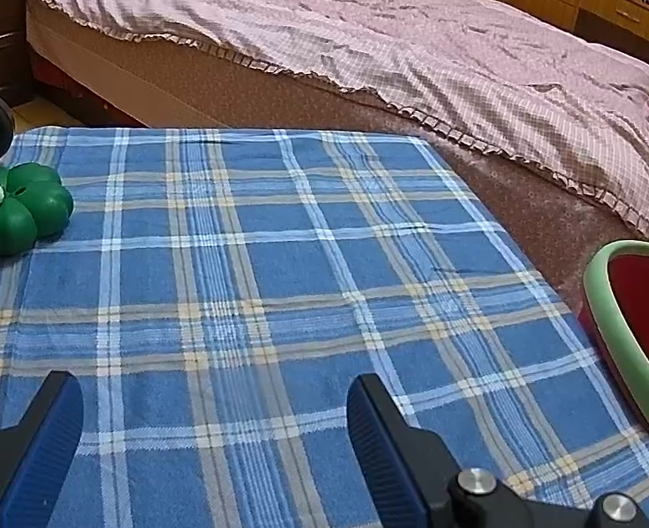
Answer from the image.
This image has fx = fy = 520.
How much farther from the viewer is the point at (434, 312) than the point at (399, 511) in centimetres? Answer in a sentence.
It's 25.3 cm deeper.
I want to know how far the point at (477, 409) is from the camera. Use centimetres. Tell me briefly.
28.1 cm, roughly.
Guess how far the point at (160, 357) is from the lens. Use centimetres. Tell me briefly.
26.6 cm.
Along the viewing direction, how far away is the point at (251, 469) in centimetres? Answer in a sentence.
It's roughly 22.8 cm from the lens.
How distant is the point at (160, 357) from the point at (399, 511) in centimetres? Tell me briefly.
approx 20.8 cm
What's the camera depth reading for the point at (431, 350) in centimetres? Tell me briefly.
Somewhere near 31.1 cm.
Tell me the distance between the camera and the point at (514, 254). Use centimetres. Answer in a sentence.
It's about 40.9 cm away.
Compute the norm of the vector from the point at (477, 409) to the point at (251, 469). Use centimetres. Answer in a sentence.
I get 13.4 cm.
